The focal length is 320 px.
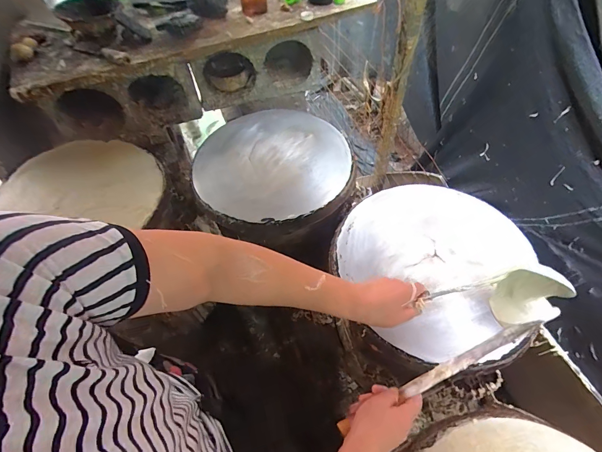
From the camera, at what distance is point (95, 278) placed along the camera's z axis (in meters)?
0.250

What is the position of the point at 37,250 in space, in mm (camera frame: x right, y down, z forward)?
(-171, 16, 217)

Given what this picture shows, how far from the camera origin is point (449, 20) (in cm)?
136.7

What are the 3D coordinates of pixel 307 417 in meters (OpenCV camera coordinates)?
(0.028, 0.717, 1.177)

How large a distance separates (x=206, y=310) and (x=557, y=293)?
875 mm

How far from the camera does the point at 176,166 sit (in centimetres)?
105.2

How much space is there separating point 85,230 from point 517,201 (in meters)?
1.346

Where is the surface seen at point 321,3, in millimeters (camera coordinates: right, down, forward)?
(61, -620, 904)

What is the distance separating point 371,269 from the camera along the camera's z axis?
586mm

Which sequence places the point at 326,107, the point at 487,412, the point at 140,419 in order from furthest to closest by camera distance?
the point at 326,107, the point at 487,412, the point at 140,419

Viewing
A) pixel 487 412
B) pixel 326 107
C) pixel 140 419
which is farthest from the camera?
pixel 326 107

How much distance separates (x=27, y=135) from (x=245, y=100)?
1.819 ft

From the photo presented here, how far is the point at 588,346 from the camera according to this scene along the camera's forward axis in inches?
47.08

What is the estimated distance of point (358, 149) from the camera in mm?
1911

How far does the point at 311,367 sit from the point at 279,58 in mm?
1122

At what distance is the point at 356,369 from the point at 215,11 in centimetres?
101.9

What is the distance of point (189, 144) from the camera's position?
1865 millimetres

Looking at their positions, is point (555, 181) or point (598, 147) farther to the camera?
point (555, 181)

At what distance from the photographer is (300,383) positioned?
1.254 meters

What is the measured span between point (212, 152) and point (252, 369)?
0.909 metres

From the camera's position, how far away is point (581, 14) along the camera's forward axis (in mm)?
865

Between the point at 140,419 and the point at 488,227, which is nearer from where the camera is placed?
the point at 140,419
